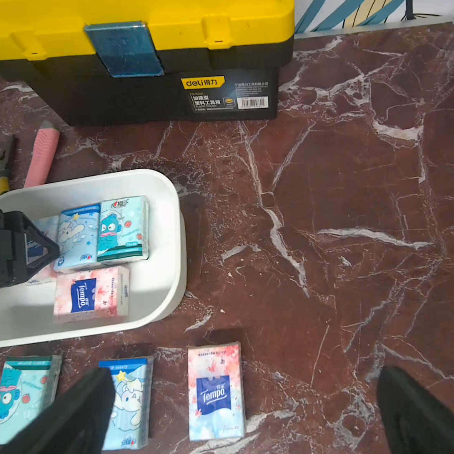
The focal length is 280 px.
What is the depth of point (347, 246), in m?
0.338
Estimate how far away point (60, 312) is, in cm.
31.0
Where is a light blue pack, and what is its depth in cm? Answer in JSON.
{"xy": [132, 371], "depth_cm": 28.8}
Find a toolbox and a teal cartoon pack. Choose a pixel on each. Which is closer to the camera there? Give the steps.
Toolbox: pixel (127, 48), depth ≈ 30.0 cm
Teal cartoon pack: pixel (124, 213), depth ≈ 34.6 cm
Comparison: 30.0 < 34.6
Answer: toolbox
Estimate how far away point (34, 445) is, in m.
0.063
